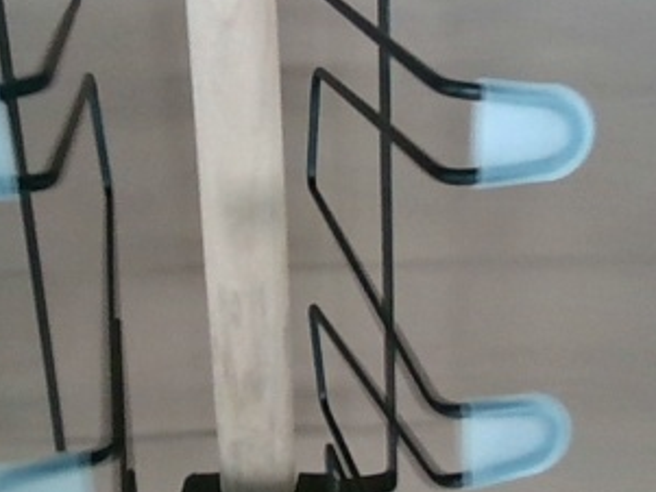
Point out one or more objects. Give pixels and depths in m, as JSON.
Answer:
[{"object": "rod", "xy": [232, 149], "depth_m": 0.127}]

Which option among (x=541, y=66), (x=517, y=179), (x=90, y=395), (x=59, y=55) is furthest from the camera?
(x=90, y=395)

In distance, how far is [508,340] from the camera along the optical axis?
41.1 centimetres

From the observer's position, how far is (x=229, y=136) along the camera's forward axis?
127 mm

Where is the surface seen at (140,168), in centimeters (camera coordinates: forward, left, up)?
(37.5, 8.4, 3.5)

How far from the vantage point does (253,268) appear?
0.134 metres

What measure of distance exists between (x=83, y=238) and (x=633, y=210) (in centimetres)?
25.2

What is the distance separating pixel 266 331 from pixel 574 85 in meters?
0.270

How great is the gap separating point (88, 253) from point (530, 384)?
22.2cm

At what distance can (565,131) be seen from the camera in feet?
0.529

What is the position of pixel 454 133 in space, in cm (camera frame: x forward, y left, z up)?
(37.3, -5.6, 5.0)

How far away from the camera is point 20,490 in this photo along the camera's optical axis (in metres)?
0.161

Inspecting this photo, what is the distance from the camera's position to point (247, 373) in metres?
0.141

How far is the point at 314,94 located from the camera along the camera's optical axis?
0.360 meters

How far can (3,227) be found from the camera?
38.3 centimetres

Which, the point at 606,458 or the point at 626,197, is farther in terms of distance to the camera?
the point at 606,458

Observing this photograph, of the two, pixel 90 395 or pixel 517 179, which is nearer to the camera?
pixel 517 179

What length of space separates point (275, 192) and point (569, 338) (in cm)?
31.1
